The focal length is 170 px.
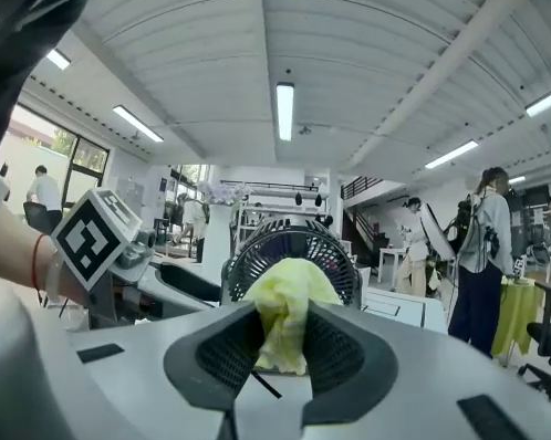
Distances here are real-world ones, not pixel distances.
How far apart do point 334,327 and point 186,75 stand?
283.1 cm

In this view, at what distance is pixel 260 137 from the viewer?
3188mm

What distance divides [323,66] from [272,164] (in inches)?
108.42

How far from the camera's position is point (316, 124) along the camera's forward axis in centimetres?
260.4

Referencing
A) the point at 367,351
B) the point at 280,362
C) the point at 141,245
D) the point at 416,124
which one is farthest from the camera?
the point at 416,124

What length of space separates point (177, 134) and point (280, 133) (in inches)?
83.65

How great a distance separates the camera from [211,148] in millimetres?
3761

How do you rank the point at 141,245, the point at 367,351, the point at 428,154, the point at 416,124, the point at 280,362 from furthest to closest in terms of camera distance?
the point at 428,154 > the point at 416,124 > the point at 141,245 > the point at 280,362 > the point at 367,351

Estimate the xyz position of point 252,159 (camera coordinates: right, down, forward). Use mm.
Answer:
(-582, -1530, 4079)

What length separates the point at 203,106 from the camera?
2319 mm

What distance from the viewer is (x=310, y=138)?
314.3cm

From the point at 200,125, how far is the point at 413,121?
12.478 ft

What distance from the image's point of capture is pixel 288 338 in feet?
0.298

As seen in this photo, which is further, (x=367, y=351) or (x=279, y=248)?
(x=279, y=248)

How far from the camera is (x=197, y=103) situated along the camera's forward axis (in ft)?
7.343

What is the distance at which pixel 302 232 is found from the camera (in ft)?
0.540

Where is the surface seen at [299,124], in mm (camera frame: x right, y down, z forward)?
(413, -1707, 2708)

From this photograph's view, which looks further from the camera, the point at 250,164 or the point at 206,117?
the point at 250,164

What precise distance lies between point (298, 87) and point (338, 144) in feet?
5.462

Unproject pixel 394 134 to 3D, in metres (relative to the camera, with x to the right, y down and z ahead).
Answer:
(2.187, -1.595, 2.469)

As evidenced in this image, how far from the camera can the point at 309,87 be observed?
6.172 ft

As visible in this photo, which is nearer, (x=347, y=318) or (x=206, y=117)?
(x=347, y=318)
